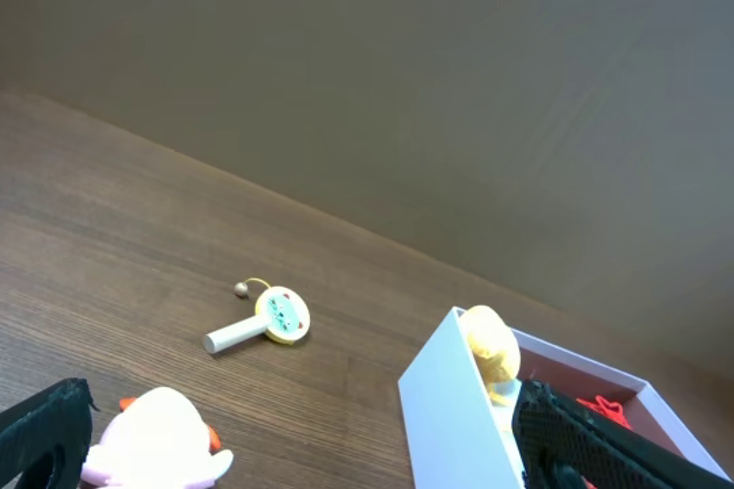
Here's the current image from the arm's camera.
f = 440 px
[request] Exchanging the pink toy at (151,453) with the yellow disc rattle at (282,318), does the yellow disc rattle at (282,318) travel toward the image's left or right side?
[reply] Left
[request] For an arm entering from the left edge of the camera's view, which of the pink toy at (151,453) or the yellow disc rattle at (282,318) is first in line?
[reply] The pink toy
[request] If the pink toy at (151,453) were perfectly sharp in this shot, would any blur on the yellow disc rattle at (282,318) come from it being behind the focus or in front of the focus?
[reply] Behind the focus
